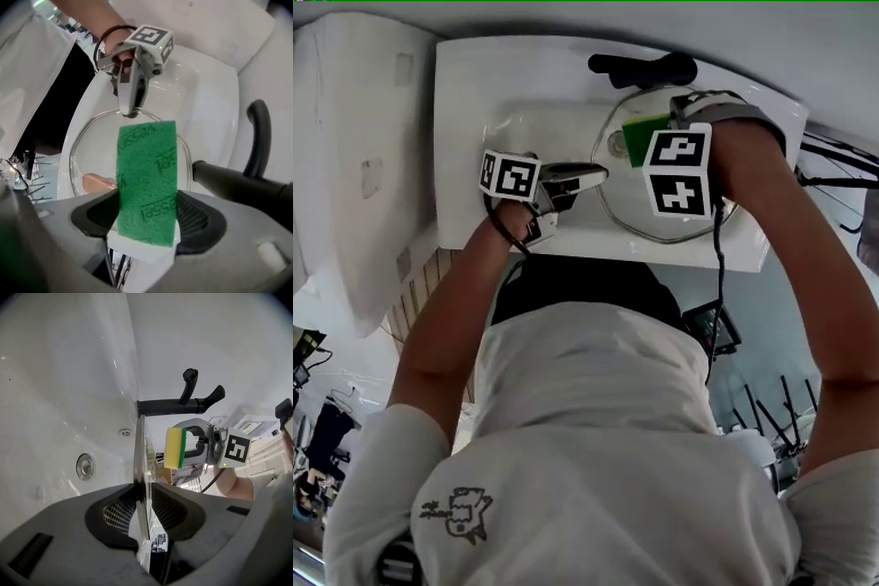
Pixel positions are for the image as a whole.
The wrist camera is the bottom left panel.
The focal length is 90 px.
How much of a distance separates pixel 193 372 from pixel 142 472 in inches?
7.31

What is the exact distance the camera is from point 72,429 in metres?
0.127

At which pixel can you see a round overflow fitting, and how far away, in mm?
(85, 465), 158 mm

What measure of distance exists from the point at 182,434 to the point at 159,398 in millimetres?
192

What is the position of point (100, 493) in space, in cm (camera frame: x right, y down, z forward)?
(-4.3, 5.1, 6.6)

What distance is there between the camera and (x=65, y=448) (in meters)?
0.110

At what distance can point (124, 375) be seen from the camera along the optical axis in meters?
0.098

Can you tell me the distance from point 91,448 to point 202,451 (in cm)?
27.5

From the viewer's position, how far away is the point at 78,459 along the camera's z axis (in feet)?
0.450

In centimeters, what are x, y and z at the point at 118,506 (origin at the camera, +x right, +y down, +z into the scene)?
(-2.4, 5.9, 6.2)

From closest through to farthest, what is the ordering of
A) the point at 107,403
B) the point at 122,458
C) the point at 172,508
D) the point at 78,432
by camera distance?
the point at 172,508 < the point at 107,403 < the point at 78,432 < the point at 122,458

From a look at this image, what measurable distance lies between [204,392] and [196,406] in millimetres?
151

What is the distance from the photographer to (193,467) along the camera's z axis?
2.970 feet

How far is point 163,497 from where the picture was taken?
0.254ft

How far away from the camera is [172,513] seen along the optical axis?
0.062m

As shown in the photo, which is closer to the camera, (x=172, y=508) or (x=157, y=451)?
(x=172, y=508)

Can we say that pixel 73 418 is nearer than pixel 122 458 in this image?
Yes

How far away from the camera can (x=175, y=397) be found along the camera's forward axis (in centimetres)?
28.6
